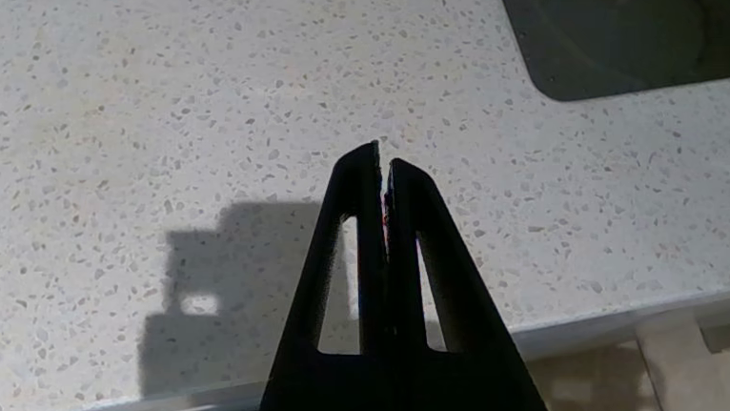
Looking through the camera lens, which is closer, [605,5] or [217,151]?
[217,151]

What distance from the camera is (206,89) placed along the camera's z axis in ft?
0.890

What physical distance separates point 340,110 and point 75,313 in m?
0.139

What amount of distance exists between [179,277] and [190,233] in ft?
0.061

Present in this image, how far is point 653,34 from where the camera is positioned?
60.4 cm

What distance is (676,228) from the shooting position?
0.923 feet

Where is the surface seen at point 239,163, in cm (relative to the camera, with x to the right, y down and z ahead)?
(-5.4, -1.8, 26.1)

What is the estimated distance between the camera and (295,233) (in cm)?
25.4

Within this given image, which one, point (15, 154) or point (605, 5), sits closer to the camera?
point (15, 154)

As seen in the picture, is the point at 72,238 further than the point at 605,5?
No

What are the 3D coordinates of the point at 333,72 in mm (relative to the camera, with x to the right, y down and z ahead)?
(-16, -61, 284)

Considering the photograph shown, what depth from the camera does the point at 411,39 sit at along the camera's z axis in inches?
11.73

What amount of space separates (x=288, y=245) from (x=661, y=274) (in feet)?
0.522

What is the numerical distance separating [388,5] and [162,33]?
0.110 meters

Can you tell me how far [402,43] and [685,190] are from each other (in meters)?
0.144

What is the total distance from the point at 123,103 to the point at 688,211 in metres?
0.254

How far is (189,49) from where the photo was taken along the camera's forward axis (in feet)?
0.909

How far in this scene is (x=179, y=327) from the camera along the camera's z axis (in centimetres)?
23.4

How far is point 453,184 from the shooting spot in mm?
273

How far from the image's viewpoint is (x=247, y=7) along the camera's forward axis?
0.291m

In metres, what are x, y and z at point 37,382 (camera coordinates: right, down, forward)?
(-0.122, 0.066, 0.219)
